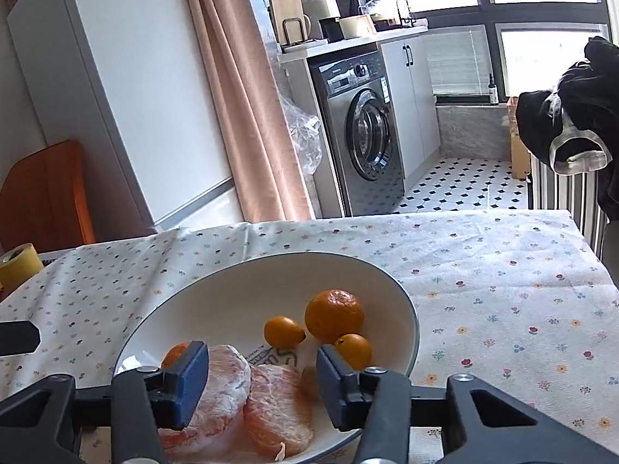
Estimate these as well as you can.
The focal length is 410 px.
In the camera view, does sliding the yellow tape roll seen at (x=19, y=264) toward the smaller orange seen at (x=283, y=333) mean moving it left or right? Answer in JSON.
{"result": "right"}

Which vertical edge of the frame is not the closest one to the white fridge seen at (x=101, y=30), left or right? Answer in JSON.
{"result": "right"}

